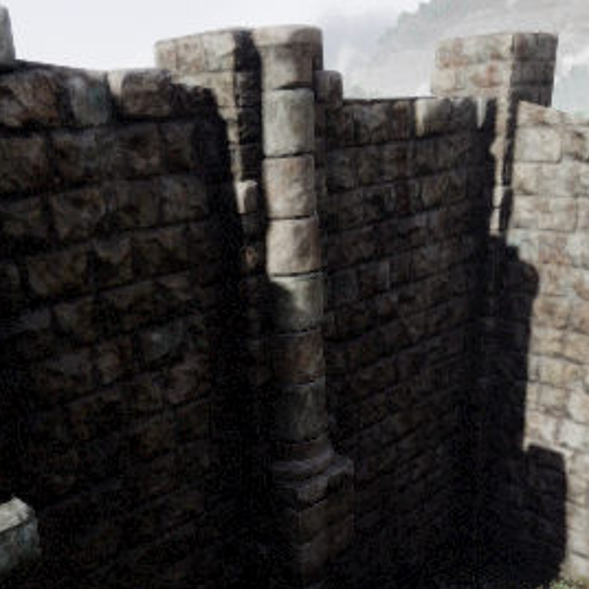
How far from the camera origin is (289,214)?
781 centimetres

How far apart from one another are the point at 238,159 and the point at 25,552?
4.41m

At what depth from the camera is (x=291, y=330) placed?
8030mm

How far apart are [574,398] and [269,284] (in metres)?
5.66

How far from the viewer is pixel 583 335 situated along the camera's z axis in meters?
10.6

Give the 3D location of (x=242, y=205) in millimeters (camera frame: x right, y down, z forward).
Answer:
(-522, -855, 7627)

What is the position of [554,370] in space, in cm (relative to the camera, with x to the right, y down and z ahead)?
(411, 122, 1096)

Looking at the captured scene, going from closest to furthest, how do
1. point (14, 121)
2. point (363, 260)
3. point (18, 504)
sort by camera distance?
1. point (18, 504)
2. point (14, 121)
3. point (363, 260)

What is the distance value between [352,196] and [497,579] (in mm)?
7171

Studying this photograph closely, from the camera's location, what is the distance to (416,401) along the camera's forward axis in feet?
35.5

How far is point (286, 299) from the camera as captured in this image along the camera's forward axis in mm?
7972

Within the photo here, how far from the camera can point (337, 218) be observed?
9.10m

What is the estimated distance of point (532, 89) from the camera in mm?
11187

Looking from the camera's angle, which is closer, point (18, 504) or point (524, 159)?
point (18, 504)

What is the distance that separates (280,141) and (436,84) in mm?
4775

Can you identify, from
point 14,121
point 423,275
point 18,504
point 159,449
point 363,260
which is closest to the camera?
point 18,504

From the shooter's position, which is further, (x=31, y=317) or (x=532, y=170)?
(x=532, y=170)

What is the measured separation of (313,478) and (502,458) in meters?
5.02

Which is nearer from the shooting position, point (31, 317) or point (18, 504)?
point (18, 504)

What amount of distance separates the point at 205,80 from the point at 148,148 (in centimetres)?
107

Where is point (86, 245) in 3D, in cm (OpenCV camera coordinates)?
(-192, -41, 680)

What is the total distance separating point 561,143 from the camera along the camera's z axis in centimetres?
1052

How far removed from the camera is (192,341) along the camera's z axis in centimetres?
775
